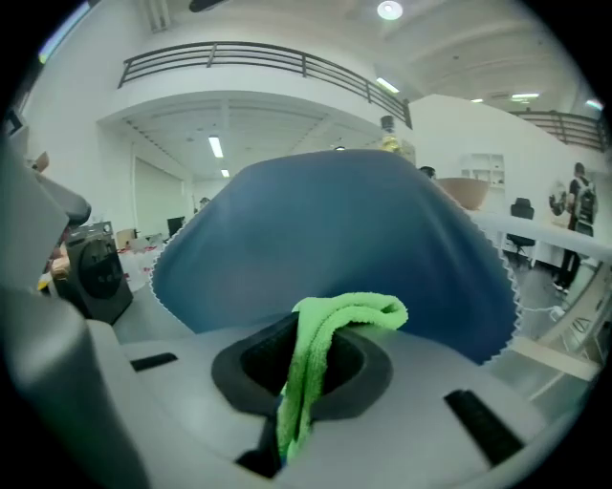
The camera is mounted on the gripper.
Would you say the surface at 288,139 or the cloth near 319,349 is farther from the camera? surface at 288,139
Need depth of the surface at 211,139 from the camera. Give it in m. 2.17
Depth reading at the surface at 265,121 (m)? 2.38
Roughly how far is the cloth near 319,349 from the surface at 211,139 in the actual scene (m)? 3.48
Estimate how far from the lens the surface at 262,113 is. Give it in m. 2.07
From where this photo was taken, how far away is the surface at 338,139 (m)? 3.38
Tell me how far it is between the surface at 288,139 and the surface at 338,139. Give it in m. 1.37
